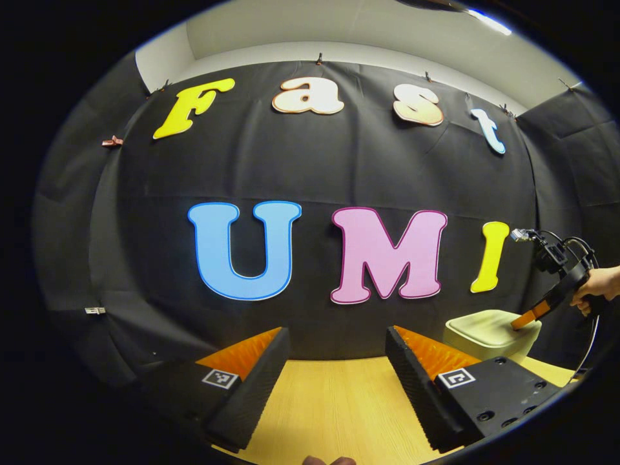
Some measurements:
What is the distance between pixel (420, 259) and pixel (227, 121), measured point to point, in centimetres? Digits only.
78.1
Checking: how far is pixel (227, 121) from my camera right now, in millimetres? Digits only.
544
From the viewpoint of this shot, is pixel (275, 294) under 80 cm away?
Yes.
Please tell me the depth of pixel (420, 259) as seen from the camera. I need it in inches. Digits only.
21.5
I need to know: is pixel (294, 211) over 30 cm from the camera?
Yes.
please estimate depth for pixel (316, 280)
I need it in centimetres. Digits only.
55.8
